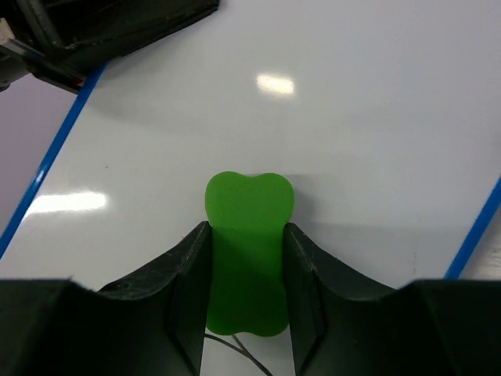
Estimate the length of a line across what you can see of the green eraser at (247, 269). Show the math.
Actual size ≈ 6.8 cm
Endpoints: (246, 331), (250, 176)
Apparent size = √((250 - 246)² + (331 - 176)²) = 155 px
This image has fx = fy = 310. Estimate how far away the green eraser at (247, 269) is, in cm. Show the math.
Depth = focal length · actual size / apparent size = 310 · 6.8 / 155 = 13.6 cm
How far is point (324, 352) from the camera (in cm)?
6.6
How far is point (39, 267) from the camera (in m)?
0.173
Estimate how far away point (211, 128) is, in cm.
16.3
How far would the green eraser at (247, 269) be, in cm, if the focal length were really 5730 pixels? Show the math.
Depth = focal length · actual size / apparent size = 5730 · 6.8 / 155 = 251.4 cm
